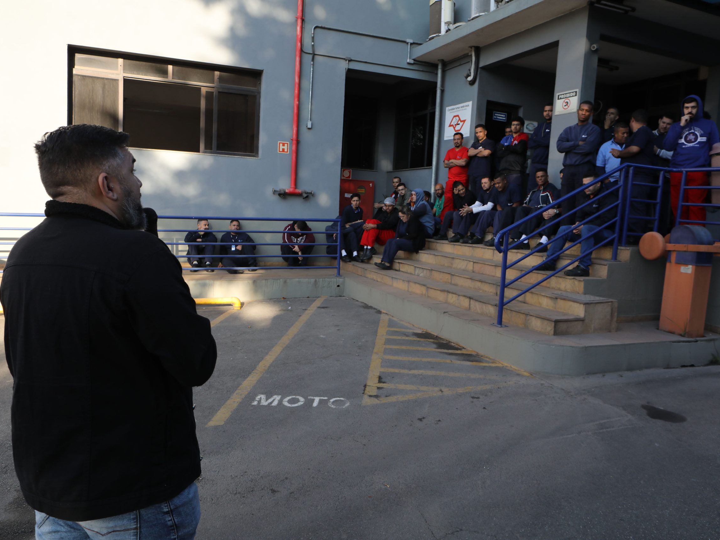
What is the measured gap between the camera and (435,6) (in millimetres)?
11672

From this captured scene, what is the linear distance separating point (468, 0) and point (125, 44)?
7.11 m

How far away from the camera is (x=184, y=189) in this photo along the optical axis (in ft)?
35.5

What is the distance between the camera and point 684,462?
11.8 feet

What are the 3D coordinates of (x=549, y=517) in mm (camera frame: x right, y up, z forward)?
(1037, -1357, 2922)

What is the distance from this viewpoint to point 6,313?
1.48 m

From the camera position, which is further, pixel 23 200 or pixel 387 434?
pixel 23 200

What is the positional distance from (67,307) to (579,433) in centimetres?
375

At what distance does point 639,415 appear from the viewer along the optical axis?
4.37 metres

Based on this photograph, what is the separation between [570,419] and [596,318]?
6.68 ft

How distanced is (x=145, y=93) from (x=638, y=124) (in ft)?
29.3

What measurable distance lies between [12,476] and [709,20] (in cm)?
1070

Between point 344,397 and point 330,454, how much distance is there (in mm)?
1097

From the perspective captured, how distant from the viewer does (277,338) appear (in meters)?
6.81

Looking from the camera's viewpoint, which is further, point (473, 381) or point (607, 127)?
point (607, 127)

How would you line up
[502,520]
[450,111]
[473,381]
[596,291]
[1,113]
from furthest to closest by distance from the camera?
[450,111] → [1,113] → [596,291] → [473,381] → [502,520]

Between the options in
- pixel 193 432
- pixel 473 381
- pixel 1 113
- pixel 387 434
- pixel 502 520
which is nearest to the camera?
pixel 193 432

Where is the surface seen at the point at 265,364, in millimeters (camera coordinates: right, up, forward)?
(-1007, -1013, 5668)

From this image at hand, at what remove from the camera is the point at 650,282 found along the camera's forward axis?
669cm

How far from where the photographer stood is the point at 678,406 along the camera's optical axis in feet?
15.2

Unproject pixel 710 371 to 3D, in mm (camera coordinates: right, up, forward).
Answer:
(3800, -1098, 5782)

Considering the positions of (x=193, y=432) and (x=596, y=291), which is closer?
(x=193, y=432)

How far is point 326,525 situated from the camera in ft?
9.33
